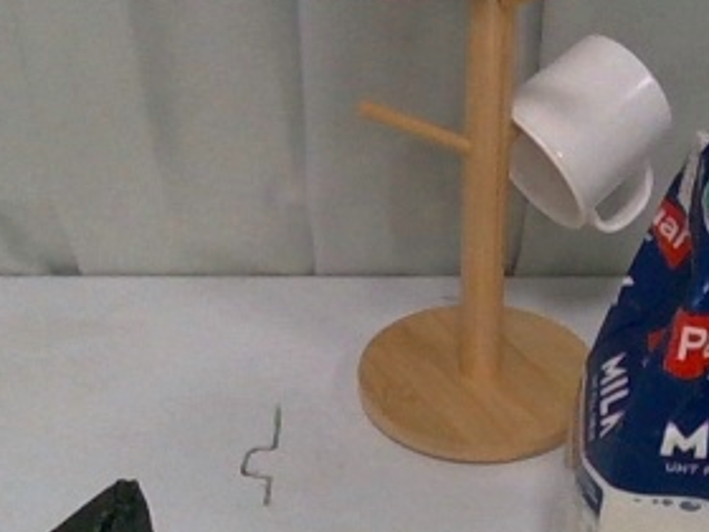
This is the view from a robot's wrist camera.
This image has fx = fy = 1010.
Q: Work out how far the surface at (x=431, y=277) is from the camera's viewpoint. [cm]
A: around 63.3 centimetres
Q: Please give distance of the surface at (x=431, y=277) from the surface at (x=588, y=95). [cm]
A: around 20.3 centimetres
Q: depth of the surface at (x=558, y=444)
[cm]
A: around 48.7 centimetres
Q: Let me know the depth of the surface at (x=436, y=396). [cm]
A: around 50.9 centimetres
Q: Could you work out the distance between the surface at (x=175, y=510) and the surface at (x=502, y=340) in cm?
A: around 19.3 centimetres
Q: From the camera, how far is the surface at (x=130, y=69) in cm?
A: around 54.5 centimetres
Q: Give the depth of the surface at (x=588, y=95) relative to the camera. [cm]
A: around 45.8 centimetres
